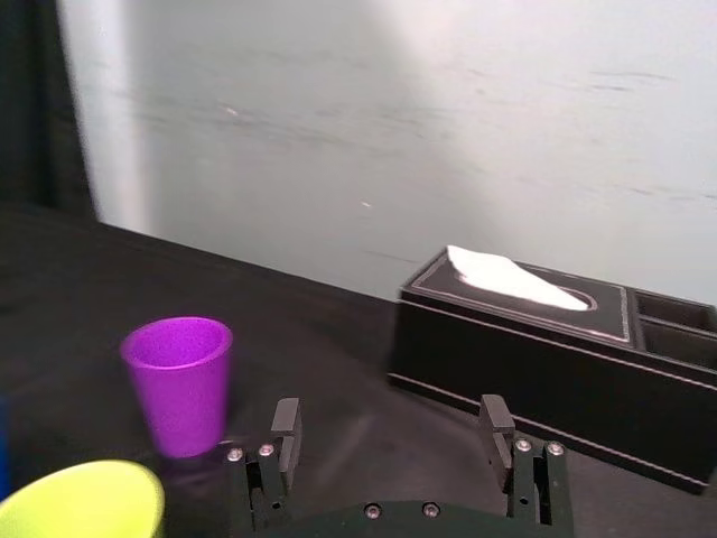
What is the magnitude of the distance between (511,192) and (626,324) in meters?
0.403

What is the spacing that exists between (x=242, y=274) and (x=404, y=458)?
0.363 metres

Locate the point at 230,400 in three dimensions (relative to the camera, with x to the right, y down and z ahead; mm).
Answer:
(-109, 102, 360)

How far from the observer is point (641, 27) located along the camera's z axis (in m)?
0.555

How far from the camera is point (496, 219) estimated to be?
0.715 metres

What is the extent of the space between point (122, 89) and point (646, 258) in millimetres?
1103

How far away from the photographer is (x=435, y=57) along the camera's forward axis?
2.229 feet

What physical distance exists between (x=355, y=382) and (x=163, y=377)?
6.92 inches

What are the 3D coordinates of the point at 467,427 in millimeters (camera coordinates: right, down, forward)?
(83, 120, 348)

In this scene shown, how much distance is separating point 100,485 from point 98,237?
596 mm

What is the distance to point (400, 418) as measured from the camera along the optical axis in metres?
0.353

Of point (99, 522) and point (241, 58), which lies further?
point (241, 58)

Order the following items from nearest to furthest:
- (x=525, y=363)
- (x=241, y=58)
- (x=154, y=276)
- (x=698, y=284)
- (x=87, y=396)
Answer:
(x=525, y=363) → (x=87, y=396) → (x=154, y=276) → (x=698, y=284) → (x=241, y=58)

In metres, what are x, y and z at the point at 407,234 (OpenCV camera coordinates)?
(0.080, -0.074, 0.796)

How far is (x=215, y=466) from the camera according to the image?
0.297 metres

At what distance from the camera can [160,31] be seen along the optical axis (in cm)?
90.3

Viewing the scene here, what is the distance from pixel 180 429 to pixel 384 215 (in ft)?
1.902

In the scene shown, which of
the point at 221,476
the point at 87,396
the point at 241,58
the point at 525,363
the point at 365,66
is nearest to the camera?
the point at 221,476

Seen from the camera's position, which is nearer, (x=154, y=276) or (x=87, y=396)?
(x=87, y=396)

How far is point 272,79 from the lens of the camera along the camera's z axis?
0.820 m

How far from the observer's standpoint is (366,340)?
1.511 feet

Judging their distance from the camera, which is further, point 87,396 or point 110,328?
point 110,328

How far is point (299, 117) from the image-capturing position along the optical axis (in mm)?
819
